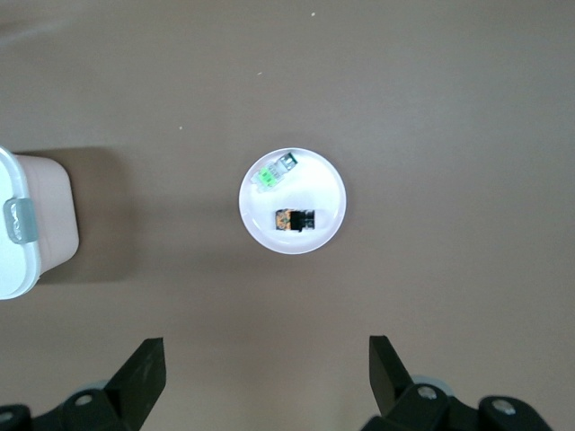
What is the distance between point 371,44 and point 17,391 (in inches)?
38.38

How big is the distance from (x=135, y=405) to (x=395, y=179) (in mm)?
549

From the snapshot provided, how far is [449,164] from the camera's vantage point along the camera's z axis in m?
0.587

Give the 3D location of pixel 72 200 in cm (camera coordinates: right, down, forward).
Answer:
(-40.2, -3.0, 63.7)

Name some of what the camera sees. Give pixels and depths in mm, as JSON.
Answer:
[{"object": "pink plate", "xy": [328, 184], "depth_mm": 605}]

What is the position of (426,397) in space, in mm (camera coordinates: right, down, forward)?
(40, 53, 101)

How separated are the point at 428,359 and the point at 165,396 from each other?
0.522 m

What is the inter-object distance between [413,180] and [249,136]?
0.294m

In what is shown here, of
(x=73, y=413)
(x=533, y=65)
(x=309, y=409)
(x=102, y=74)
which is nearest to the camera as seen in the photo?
(x=73, y=413)

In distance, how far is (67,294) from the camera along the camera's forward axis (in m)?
0.683

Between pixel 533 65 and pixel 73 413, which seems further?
pixel 533 65

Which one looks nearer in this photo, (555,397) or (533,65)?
(533,65)

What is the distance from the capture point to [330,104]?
1.934ft

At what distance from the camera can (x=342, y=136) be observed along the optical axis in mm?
596

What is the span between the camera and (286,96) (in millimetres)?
593

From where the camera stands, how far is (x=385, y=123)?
0.586 meters

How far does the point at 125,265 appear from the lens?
2.177 feet

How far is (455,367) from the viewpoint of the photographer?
2.100 ft
